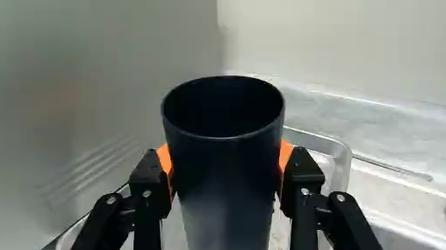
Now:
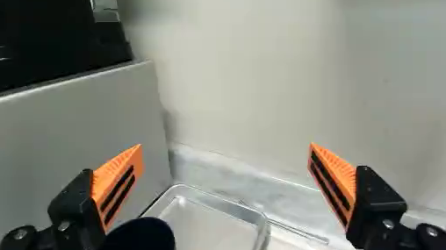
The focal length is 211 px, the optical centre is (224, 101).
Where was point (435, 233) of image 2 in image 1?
on the gripper
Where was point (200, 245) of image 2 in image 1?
hidden
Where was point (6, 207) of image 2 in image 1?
[30, 51]
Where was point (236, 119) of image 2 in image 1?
[312, 23]
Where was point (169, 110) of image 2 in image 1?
[219, 24]
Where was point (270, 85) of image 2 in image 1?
out of view
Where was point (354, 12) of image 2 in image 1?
out of view
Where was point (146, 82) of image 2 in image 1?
out of view
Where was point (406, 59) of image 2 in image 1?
out of view
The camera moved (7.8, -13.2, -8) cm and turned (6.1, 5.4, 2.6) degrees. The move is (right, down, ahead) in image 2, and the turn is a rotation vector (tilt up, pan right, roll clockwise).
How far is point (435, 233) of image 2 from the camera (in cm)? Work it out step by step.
Same point in image 1: it moves with the camera, so can't triangulate
Estimated depth ~ 9.8 cm
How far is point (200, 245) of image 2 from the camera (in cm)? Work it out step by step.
Same point in image 1: hidden, so can't triangulate
Estimated depth ~ 39.7 cm
